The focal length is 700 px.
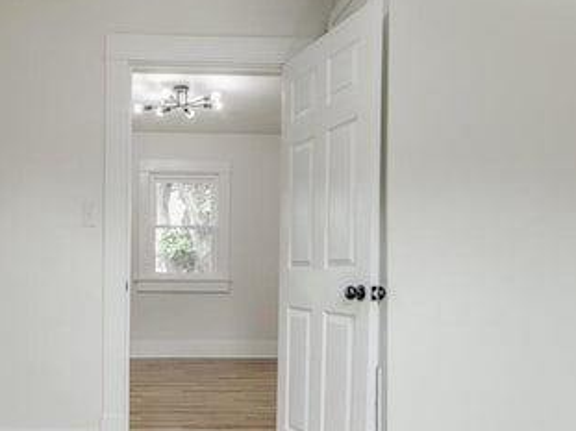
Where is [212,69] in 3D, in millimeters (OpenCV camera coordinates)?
(-388, -726, 3538)

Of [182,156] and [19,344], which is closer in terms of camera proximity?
[19,344]

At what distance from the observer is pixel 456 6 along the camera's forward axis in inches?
111

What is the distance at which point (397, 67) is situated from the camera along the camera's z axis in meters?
2.76

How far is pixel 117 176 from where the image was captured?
3.37m

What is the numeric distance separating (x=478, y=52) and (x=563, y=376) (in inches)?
50.8

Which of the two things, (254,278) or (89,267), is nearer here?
(89,267)

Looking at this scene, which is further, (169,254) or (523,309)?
(169,254)

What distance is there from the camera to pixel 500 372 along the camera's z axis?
274 centimetres

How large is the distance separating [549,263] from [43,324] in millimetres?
2256

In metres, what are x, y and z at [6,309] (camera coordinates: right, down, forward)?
(-1.36, 0.45, 3.22)

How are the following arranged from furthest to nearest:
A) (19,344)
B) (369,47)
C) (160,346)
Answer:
(160,346), (19,344), (369,47)

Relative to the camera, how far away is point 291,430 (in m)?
3.19

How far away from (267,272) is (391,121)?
15.9ft

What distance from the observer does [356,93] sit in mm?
2771

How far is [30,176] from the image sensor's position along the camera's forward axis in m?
3.29

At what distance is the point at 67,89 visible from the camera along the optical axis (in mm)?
3357

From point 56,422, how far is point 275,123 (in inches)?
171

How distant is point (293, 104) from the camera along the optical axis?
3328 millimetres

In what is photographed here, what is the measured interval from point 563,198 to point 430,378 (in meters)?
0.86

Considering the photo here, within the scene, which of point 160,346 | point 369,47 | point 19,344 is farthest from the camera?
point 160,346

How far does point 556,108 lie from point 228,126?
464cm

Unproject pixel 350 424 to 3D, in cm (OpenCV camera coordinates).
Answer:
(24, 82, 270)
